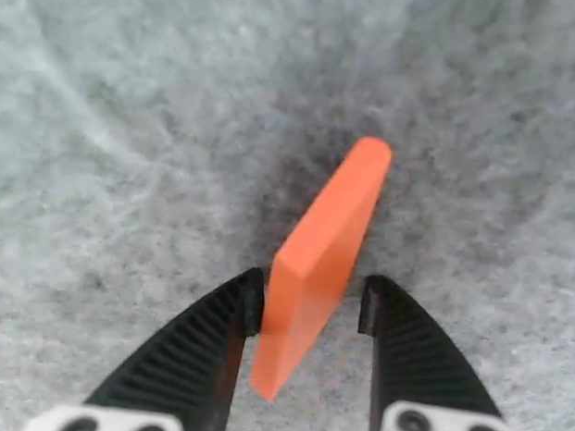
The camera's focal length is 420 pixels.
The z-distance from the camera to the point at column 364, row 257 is 12cm.
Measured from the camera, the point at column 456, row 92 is 9cm away.
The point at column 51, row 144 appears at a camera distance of 11cm.
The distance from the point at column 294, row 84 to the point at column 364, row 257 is 5cm.
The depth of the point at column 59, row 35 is 9cm.
